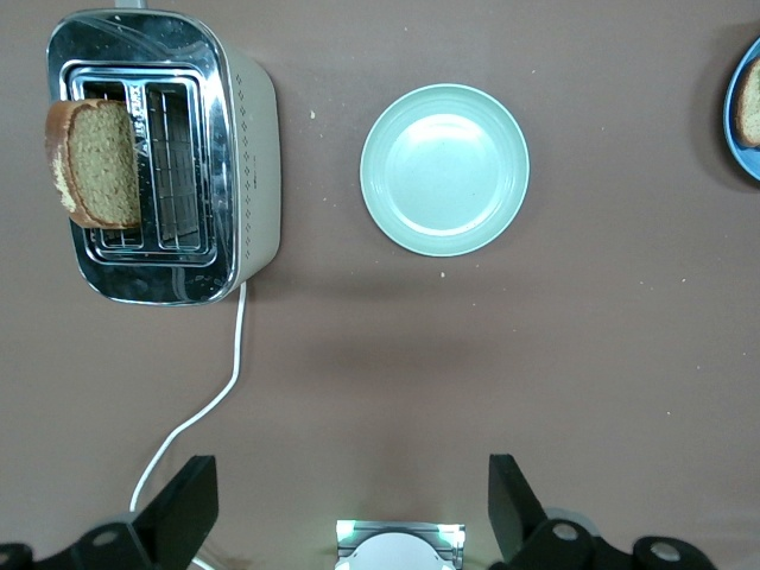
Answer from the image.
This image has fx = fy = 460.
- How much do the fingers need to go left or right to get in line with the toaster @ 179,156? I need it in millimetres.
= 180 to the left
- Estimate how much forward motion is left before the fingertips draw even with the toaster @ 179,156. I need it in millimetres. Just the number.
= 276
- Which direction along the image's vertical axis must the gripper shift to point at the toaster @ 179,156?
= up
